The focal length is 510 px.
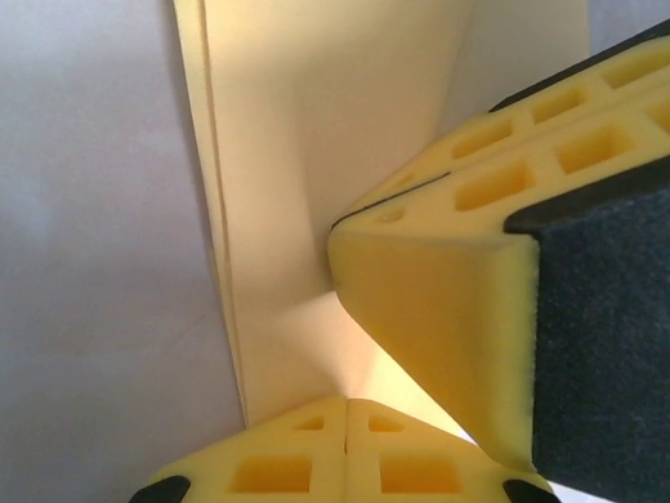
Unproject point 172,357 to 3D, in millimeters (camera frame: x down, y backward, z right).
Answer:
(16, -76, -24)

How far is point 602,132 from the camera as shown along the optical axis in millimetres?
60

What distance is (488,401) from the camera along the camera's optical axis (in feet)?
0.198

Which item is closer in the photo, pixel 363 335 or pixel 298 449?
pixel 298 449

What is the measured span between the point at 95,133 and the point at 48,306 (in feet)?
0.076

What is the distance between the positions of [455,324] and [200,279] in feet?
0.126

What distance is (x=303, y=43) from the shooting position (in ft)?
0.253

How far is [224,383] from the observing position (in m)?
0.081

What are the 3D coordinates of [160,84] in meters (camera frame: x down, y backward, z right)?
(-0.023, -0.068, -0.024)

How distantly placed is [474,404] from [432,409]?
0.046 metres

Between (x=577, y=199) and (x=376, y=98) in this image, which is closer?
(x=577, y=199)

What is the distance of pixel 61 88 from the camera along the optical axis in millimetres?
63

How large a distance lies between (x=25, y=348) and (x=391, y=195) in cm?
5.5

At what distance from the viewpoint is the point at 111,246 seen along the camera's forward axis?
0.226ft

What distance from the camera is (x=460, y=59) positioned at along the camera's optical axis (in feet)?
0.313

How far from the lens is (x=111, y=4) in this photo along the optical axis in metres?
0.064

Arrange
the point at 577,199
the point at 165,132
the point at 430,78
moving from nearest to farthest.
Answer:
the point at 577,199, the point at 165,132, the point at 430,78

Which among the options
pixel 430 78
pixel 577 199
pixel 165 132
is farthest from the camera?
pixel 430 78

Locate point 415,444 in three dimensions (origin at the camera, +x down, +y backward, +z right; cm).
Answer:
(2.8, -7.4, 1.2)

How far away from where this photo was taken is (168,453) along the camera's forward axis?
0.257 feet

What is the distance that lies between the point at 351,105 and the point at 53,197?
0.153 ft

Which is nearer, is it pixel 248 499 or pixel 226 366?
pixel 248 499
